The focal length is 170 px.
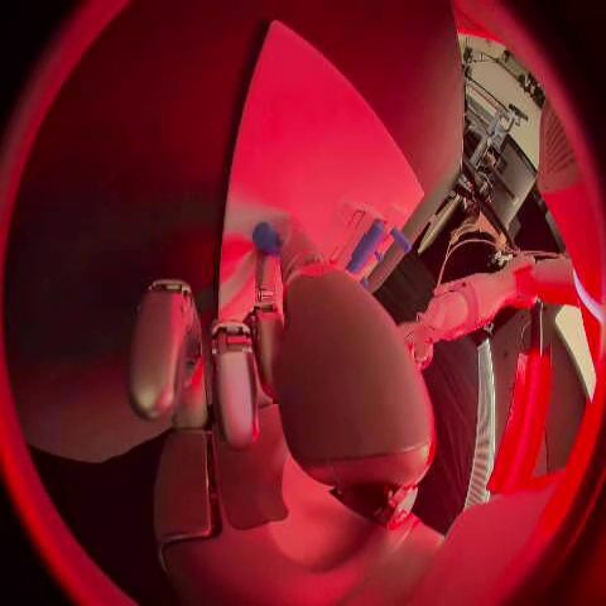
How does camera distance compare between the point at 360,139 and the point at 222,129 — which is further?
the point at 360,139

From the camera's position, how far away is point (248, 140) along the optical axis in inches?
2.55

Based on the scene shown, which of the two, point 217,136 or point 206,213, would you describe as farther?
point 206,213

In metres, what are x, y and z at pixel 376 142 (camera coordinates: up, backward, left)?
(0.110, -0.110, -0.067)

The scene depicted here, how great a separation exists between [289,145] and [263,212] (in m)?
0.04

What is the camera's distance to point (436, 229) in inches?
44.11

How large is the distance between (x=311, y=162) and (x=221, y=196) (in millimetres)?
58

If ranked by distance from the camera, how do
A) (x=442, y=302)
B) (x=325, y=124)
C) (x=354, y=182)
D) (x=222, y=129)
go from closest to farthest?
1. (x=222, y=129)
2. (x=325, y=124)
3. (x=354, y=182)
4. (x=442, y=302)

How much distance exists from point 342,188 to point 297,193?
4.9cm

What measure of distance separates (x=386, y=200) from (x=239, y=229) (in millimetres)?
193

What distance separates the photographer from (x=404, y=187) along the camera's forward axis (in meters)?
0.20

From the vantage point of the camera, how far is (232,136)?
0.207ft

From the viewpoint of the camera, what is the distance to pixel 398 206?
0.23 meters

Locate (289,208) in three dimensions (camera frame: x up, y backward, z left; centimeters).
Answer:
(5.3, -11.2, 0.6)

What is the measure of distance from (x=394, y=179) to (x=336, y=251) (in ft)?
0.35

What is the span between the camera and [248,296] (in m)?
0.15

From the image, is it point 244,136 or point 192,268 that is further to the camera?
point 192,268

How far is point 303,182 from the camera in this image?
10.3cm

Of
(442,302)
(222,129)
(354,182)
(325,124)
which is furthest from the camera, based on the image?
(442,302)

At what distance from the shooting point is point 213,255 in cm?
10.4

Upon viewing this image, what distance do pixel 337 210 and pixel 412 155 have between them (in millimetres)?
134

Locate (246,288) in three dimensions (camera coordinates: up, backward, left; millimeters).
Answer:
(9, -141, 44)

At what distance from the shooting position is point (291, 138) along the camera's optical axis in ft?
0.25
